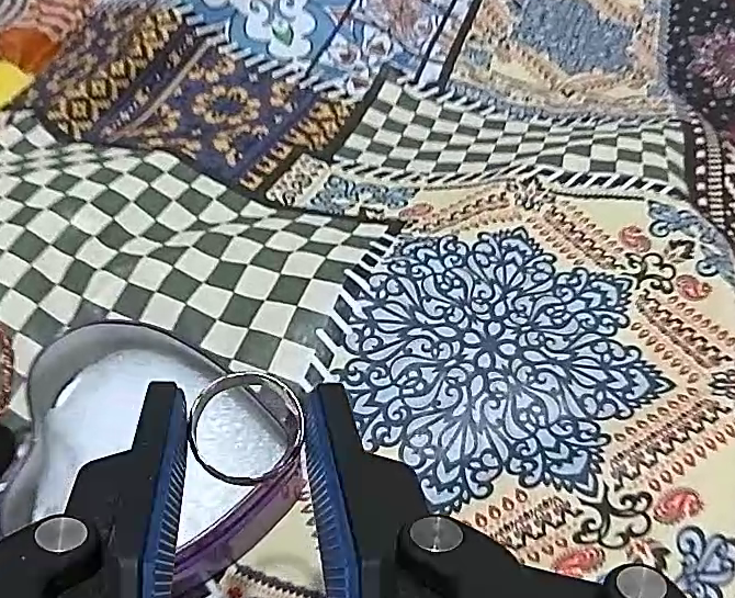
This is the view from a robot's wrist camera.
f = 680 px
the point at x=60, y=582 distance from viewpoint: 3 in
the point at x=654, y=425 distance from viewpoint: 9 in
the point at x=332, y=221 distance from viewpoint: 13 in
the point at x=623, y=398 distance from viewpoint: 10 in
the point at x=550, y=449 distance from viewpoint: 9 in
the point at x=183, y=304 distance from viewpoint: 11 in
